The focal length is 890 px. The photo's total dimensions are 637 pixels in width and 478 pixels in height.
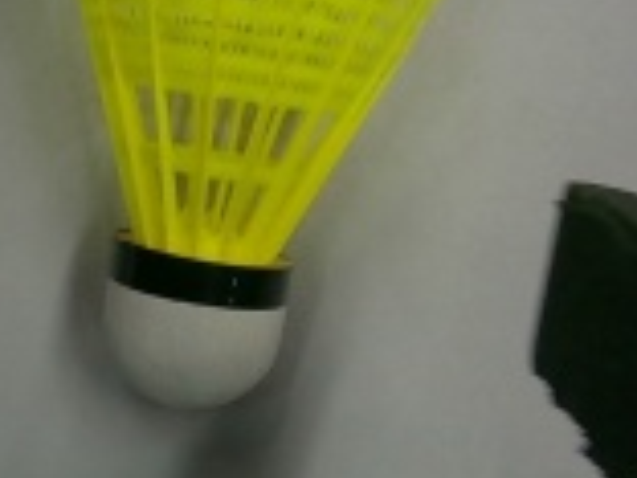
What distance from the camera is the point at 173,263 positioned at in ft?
0.387

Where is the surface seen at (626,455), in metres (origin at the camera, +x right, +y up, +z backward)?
(0.028, -0.020, -0.093)

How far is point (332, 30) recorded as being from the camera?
11.1 centimetres

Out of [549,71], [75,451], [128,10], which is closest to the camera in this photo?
[128,10]

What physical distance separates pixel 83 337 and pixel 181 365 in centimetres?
2.6

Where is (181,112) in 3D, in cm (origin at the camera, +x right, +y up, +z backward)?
(-1.8, 1.6, -11.4)

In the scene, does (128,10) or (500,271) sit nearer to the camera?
(128,10)

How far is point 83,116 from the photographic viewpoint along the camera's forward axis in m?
0.144

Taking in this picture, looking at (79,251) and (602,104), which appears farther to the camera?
(602,104)

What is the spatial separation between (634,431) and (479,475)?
0.218ft

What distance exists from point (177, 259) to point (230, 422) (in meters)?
0.039

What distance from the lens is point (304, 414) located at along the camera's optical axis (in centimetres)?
14.8

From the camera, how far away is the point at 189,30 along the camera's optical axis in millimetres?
107

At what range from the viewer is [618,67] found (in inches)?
6.57

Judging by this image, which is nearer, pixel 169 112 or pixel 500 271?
pixel 169 112

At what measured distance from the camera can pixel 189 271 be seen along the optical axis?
0.388 ft

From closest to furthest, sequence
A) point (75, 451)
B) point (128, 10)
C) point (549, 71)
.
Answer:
point (128, 10) < point (75, 451) < point (549, 71)

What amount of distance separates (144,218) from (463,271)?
61 mm

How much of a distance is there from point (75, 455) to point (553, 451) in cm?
7.8

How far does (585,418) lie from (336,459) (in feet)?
0.191

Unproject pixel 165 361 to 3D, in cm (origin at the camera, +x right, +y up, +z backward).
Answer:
(-2.1, -1.7, -12.2)

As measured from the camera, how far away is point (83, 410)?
0.140 m

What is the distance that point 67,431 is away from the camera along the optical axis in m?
0.139
